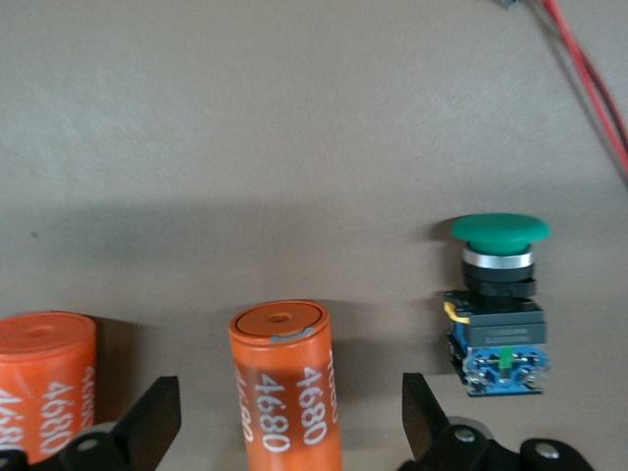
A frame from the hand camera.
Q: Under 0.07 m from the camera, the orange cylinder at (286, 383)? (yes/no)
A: no
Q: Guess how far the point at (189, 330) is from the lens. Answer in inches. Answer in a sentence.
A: Looking through the camera, the point at (189, 330) is about 8 in away.
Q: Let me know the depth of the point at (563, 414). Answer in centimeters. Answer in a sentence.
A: Relative to the camera, the point at (563, 414) sits at a depth of 20 cm.
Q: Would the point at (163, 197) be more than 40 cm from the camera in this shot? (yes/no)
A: no
